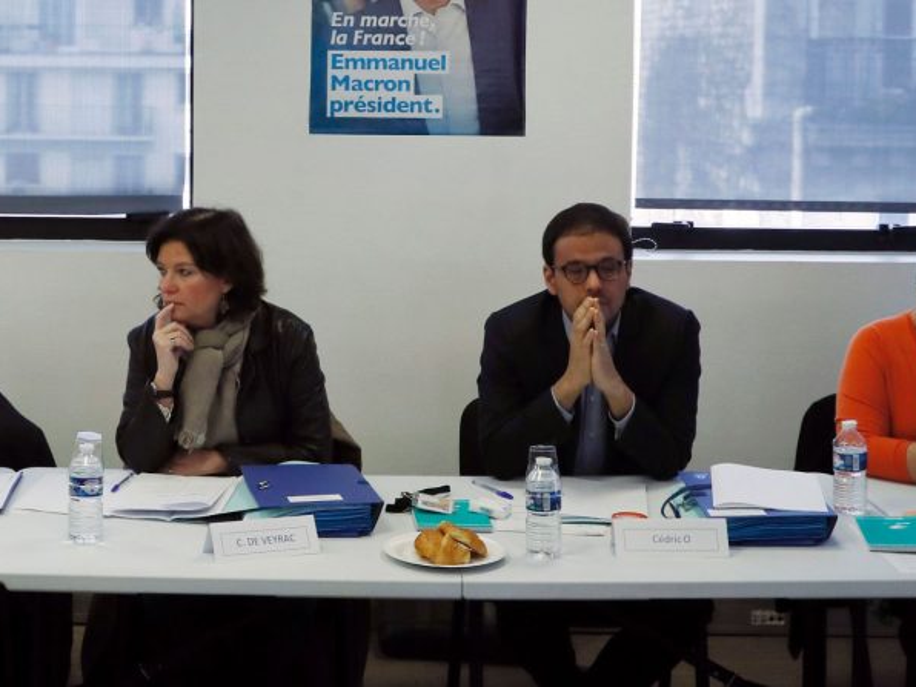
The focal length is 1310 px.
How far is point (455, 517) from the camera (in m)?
2.611
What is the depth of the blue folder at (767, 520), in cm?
249.0
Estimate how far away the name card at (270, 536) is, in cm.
237.5
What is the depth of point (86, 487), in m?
2.426
